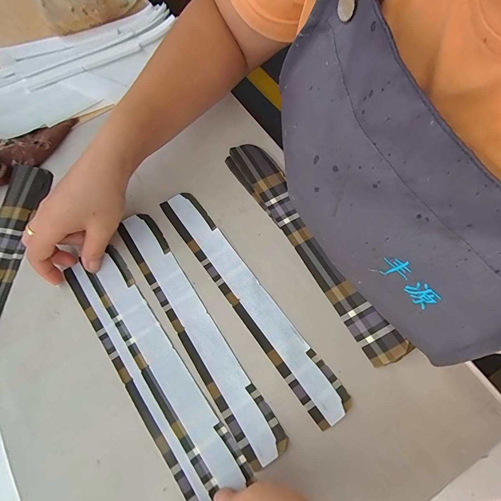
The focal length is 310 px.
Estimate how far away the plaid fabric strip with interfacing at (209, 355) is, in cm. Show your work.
Endpoints: (130, 218), (276, 458)
True span ~ 26.5 cm
Span in the image = sqrt((276 - 130)**2 + (458 - 218)**2) = 281 px
Depth = focal length * true span / span in the image = 310 * 26.5 / 281 = 29.2 cm
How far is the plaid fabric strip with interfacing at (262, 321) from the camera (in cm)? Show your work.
Endpoints: (177, 194), (339, 419)
True span ~ 26.7 cm
Span in the image = sqrt((339 - 177)**2 + (419 - 194)**2) = 277 px
Depth = focal length * true span / span in the image = 310 * 26.7 / 277 = 29.9 cm
